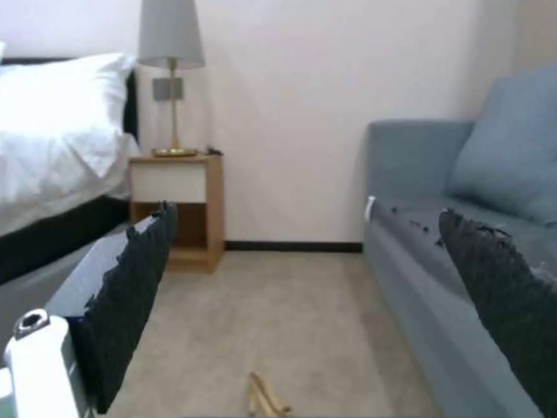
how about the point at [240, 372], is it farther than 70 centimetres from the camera yep
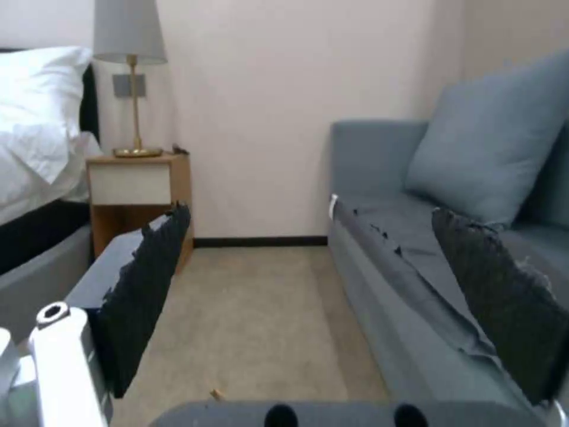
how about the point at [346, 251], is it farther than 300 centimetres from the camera nope
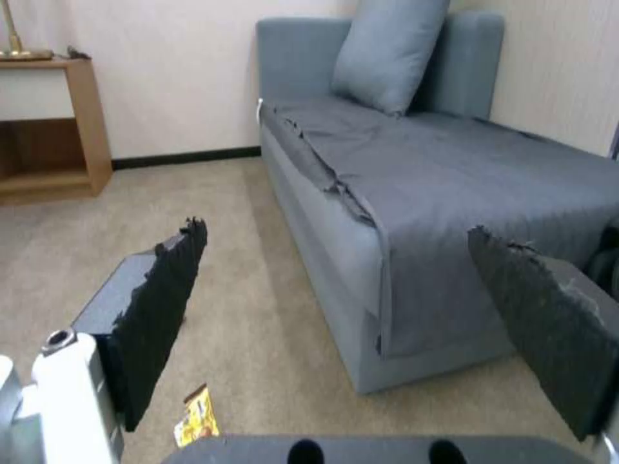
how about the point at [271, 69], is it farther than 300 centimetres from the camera nope
